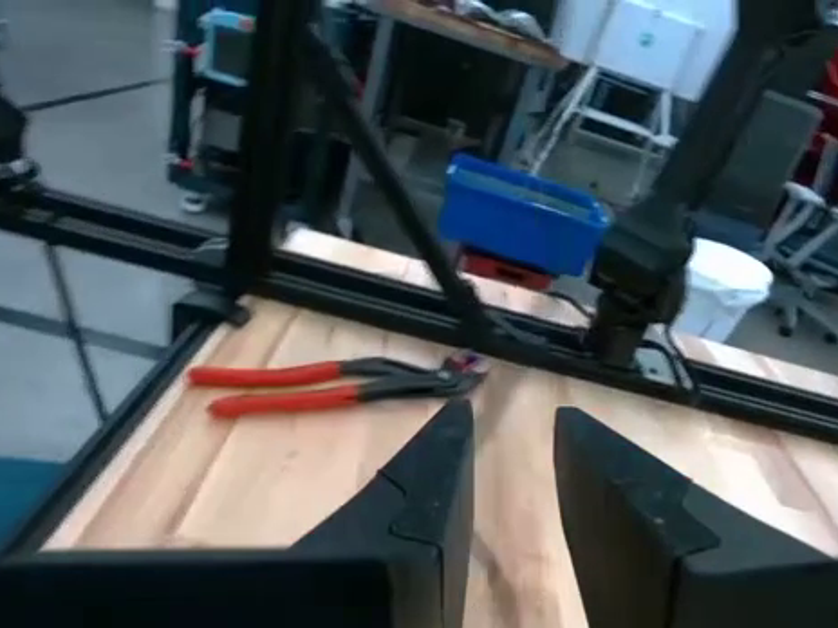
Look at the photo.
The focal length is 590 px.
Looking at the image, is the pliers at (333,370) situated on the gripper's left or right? left
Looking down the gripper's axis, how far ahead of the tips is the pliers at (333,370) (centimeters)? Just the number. 32.1
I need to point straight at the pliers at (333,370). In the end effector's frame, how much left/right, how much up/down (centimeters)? 11.2 left, 13.7 down
